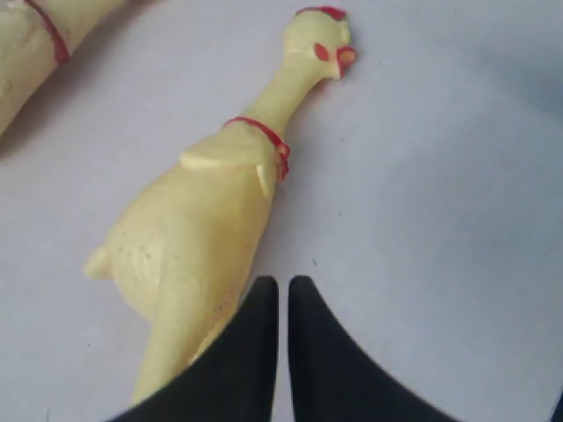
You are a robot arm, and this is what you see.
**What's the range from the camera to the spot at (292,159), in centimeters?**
It's about 32.4 centimeters away.

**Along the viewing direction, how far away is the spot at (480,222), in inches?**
The depth is 12.2 inches.

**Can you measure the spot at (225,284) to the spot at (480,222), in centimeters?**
Somewhere around 19.7 centimeters.

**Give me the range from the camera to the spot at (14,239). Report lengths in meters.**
I'd estimate 0.290 meters.

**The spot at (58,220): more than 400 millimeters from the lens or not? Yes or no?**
no

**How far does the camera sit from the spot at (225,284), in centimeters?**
21.1 centimeters or so.

